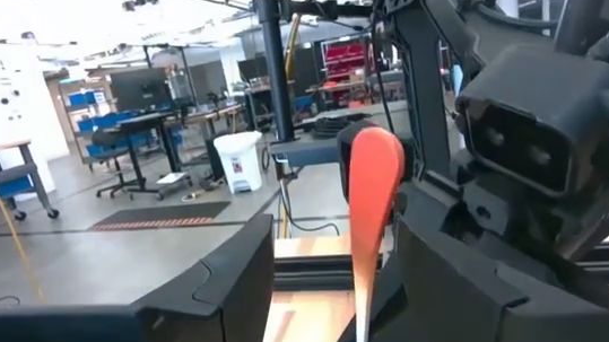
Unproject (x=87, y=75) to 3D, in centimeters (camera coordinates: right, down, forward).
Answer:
(-315.3, -139.5, 525.3)

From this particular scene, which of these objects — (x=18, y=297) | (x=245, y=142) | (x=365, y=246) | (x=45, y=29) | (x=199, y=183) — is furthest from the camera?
(x=45, y=29)

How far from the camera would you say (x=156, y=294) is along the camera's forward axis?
0.06m

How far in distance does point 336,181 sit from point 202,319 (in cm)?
370.9

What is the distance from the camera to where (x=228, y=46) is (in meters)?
5.46

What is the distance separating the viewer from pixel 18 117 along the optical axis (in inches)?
192.54

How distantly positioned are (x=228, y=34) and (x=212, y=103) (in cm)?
112.1

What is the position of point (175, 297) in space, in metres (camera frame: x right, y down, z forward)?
(-0.021, 0.021, 0.061)

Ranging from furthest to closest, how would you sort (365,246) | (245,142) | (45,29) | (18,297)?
1. (45,29)
2. (245,142)
3. (18,297)
4. (365,246)

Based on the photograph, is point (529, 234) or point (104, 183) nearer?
point (529, 234)

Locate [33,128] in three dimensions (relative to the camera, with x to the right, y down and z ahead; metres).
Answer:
(-3.770, -0.596, 5.020)

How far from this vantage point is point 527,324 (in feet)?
0.18

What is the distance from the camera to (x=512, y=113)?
5.39 inches

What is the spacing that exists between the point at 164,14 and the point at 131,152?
2199mm

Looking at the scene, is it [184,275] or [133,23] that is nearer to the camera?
[184,275]

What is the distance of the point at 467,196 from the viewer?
0.17m

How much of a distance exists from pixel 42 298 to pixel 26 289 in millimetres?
272

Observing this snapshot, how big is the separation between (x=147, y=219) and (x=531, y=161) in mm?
3897

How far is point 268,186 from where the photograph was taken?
13.142ft

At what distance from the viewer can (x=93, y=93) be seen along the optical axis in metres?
5.17

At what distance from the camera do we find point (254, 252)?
8.0cm

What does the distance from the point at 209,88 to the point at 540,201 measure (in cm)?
543.4

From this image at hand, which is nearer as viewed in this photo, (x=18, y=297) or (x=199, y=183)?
(x=18, y=297)
